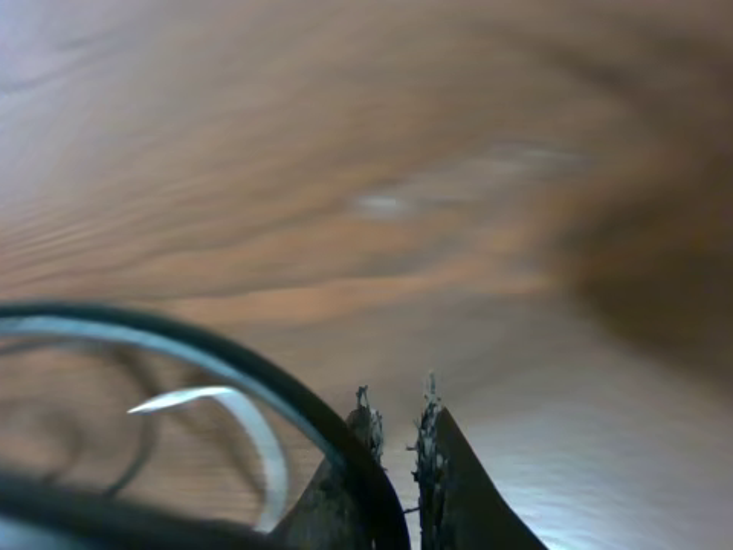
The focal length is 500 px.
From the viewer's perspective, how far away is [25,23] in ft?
1.323

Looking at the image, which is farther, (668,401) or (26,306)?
(26,306)

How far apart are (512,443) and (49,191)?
345 millimetres

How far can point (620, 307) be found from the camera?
0.149 meters

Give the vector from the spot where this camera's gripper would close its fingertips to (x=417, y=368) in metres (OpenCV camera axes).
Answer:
(0.015, 0.001, 0.089)

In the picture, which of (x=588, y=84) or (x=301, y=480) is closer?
(x=588, y=84)

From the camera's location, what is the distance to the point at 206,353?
0.800 feet

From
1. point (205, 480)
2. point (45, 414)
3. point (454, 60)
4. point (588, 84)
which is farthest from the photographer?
point (45, 414)

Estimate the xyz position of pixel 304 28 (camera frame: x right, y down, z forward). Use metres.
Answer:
(-0.029, -0.117, 0.235)

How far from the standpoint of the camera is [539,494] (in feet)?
0.511

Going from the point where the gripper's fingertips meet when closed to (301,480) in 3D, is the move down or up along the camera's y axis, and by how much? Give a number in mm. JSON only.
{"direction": "down", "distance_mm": 50}

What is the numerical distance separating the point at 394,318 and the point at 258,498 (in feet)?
0.334

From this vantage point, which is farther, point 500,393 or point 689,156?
point 500,393

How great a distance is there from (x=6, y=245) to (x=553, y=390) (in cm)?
39.5

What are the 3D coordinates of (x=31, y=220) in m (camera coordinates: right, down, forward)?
(-0.236, -0.038, 0.359)

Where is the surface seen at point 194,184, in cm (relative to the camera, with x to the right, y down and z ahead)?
(-9.0, -4.8, 26.5)

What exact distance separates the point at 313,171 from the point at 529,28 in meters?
0.104

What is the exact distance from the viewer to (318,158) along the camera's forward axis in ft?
0.726

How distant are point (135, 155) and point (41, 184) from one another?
0.354ft

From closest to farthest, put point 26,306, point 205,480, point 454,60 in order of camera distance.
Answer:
1. point 454,60
2. point 205,480
3. point 26,306

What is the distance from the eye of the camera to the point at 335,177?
215mm

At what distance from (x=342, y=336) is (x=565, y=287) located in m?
0.089

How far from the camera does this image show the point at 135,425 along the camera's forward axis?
26.7 centimetres

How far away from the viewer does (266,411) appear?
219 mm

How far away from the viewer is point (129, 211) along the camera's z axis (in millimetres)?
295

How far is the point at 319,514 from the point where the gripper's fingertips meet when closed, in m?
0.039

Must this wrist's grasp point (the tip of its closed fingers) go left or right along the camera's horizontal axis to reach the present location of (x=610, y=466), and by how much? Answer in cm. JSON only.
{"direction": "right", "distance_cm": 6.9}
